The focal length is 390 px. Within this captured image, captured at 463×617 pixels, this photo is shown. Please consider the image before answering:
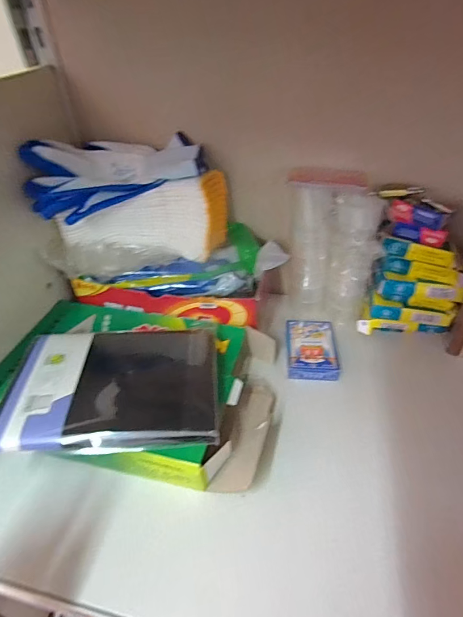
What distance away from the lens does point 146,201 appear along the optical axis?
1.499ft

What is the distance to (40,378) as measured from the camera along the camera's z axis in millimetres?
399

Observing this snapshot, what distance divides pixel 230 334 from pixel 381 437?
202 mm

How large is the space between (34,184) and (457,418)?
21.54 inches

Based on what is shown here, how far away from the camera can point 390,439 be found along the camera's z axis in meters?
0.404

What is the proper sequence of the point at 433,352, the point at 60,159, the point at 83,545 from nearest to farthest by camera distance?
the point at 83,545, the point at 60,159, the point at 433,352

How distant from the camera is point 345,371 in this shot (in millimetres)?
474

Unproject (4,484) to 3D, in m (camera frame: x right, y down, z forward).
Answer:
(-0.226, 0.176, 0.385)

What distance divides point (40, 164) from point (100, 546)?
406 millimetres

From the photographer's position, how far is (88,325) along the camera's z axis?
1.635 feet

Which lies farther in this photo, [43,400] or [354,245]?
[354,245]

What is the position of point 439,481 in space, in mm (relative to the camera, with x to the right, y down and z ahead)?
(200, 166, 370)

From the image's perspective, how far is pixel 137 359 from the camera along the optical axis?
21.26 inches

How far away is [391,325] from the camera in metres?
0.511

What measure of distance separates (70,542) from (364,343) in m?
0.393

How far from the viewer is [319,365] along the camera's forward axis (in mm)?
473

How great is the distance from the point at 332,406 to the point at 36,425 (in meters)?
0.305

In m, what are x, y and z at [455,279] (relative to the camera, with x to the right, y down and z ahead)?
(0.267, -0.035, 0.460)

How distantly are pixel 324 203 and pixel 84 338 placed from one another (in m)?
0.326

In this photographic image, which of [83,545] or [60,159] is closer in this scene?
[83,545]

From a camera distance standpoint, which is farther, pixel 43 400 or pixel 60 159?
pixel 60 159

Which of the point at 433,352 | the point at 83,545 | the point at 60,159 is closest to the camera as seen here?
the point at 83,545

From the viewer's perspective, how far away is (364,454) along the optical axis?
1.270ft
